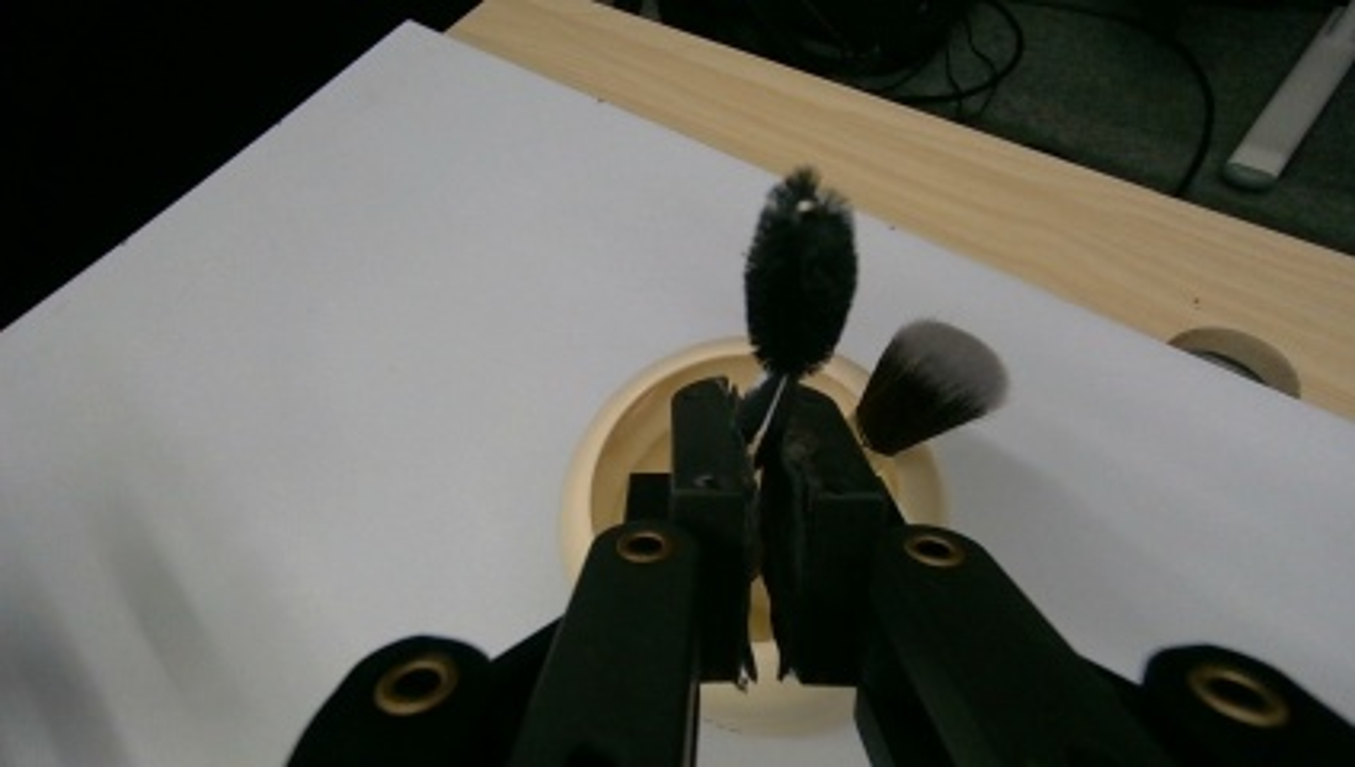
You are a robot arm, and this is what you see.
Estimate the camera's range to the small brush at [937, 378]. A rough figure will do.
14 centimetres

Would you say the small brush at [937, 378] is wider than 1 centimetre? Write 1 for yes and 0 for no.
1

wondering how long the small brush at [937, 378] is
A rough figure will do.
3 centimetres

